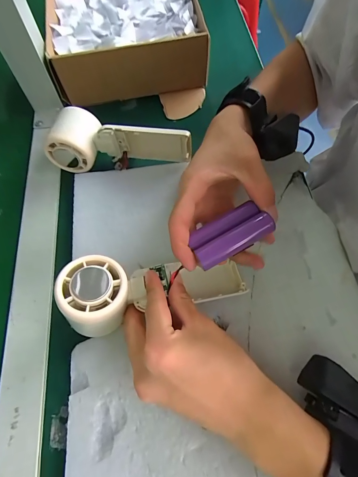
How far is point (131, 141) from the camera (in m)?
0.306
